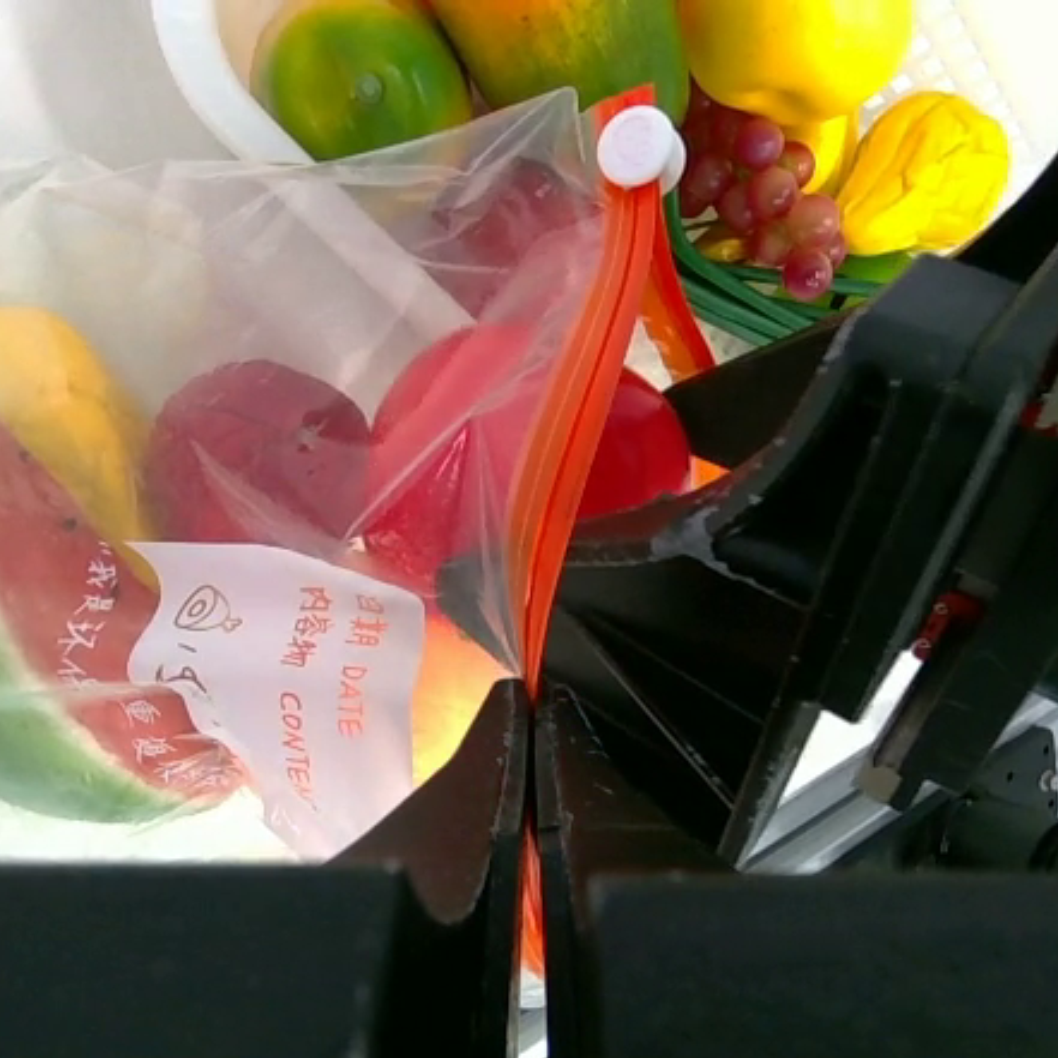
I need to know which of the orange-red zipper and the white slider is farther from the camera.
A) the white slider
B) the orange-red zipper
A
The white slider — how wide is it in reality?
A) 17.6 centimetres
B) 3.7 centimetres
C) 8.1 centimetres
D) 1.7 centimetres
D
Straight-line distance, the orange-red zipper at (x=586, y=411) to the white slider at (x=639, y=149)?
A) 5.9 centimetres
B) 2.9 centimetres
A
